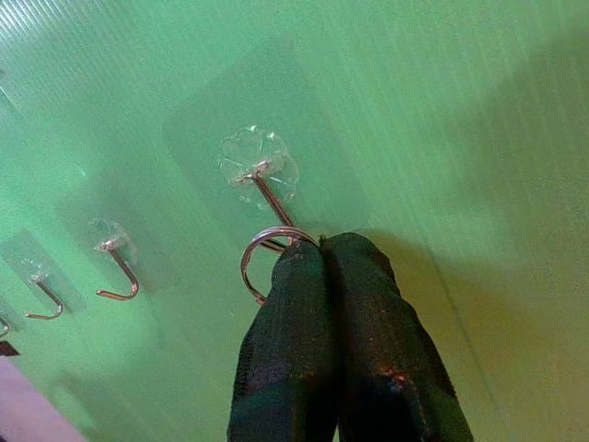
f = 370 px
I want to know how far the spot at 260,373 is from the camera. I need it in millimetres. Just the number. 60
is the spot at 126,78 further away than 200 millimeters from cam no
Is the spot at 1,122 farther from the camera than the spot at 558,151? yes
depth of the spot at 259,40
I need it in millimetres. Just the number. 91
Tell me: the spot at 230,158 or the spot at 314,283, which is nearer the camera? spot at 314,283
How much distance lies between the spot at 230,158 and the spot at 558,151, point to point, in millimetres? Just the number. 82
